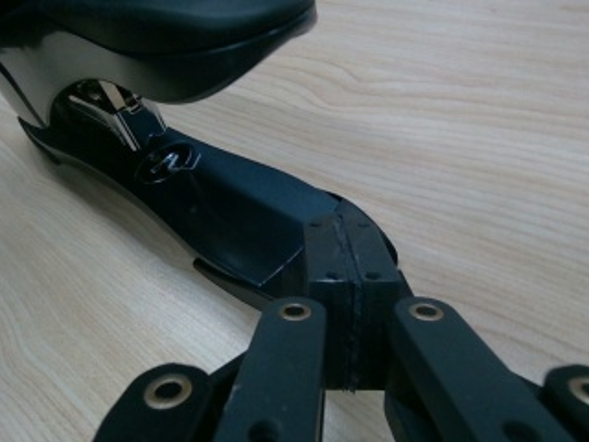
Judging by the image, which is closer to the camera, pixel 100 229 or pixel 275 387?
pixel 275 387

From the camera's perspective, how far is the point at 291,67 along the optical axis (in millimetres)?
247

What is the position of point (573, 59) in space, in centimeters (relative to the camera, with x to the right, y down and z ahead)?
(13.8, -8.0, 19.3)

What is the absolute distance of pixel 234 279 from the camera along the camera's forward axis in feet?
0.438

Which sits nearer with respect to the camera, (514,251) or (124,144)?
(514,251)

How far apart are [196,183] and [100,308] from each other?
0.060 metres

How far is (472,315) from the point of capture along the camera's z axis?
120mm

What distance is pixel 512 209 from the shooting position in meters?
0.143

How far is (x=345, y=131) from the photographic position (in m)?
0.193

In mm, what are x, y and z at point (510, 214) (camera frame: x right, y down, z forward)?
(78, -2, 142)

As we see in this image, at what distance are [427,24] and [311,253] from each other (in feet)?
0.732

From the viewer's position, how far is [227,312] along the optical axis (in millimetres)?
140

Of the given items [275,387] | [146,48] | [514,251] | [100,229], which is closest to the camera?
[275,387]

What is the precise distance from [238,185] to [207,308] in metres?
0.049

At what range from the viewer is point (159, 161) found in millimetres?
180

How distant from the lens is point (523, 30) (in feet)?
0.723

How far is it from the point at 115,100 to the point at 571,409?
0.183 meters

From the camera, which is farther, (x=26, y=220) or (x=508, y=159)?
(x=26, y=220)

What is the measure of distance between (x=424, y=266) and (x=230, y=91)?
165 mm

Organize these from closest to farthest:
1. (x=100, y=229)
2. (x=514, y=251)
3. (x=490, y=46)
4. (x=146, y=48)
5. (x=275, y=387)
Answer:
(x=275, y=387) → (x=146, y=48) → (x=514, y=251) → (x=100, y=229) → (x=490, y=46)

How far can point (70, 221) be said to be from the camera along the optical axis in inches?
7.52

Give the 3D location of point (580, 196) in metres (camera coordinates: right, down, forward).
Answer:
(0.103, -0.009, 0.141)

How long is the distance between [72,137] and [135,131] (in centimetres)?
4.6
